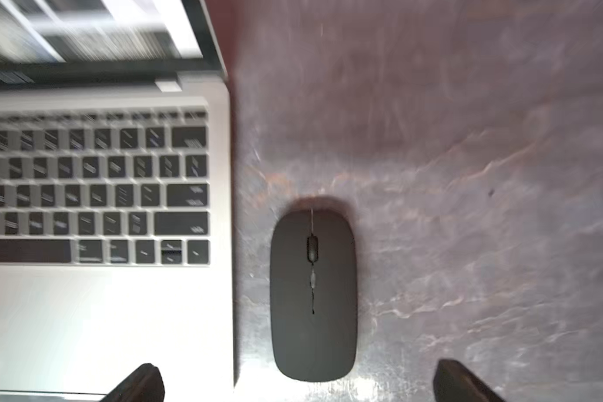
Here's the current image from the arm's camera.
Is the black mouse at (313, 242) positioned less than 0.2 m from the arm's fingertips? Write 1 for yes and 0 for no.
1
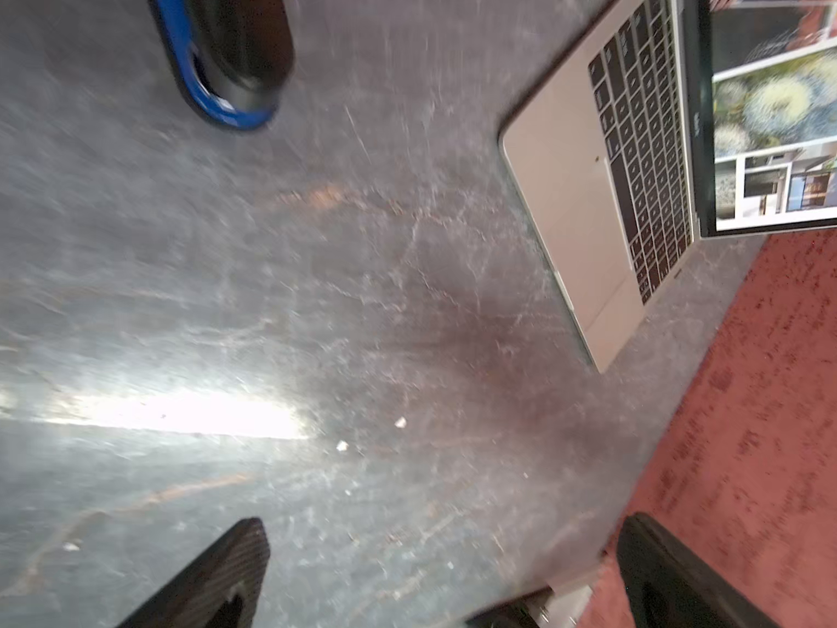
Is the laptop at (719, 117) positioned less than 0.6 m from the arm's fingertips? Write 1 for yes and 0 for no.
1
